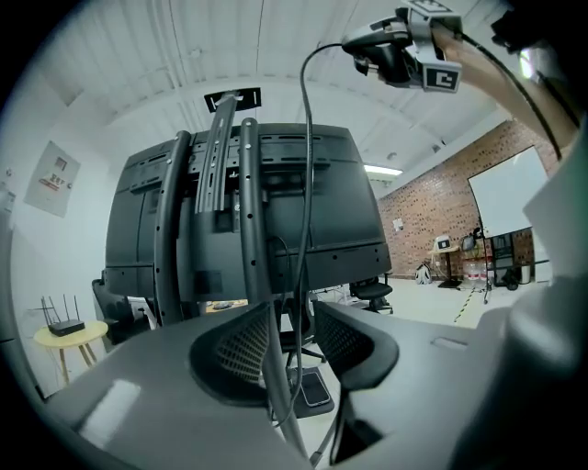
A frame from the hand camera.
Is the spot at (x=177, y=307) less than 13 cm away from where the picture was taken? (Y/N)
N
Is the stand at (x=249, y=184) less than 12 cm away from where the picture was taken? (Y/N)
N
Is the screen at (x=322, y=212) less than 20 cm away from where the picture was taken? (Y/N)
N
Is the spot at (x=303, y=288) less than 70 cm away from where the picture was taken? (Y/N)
Y
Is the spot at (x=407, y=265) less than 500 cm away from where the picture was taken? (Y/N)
Y
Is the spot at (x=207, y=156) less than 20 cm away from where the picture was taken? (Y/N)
N
